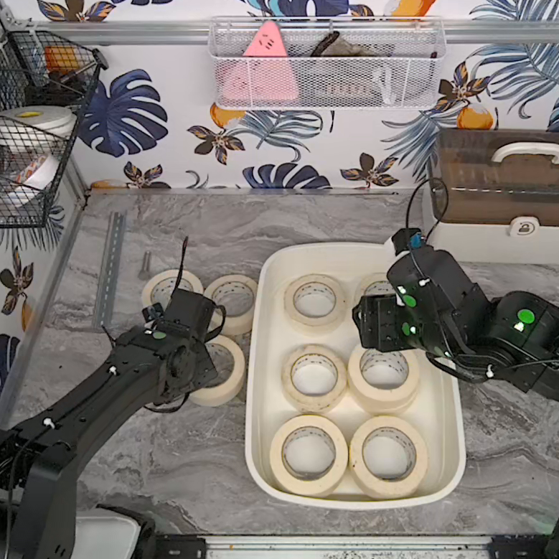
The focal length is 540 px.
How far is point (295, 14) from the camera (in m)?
0.943
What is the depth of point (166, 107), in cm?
110.4
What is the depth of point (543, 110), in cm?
109.2
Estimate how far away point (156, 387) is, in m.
0.603
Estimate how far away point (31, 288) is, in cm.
107.8
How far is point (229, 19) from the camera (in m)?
0.938
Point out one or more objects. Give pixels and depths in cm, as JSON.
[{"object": "brown lidded storage box", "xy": [527, 196], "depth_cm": 97.0}, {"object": "white object in basket", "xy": [21, 141], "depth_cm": 82.2}, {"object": "pink triangular object", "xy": [265, 74], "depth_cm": 88.6}]
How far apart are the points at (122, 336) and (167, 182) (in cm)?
68.9
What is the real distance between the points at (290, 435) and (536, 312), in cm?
45.4
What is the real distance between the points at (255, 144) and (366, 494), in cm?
73.1
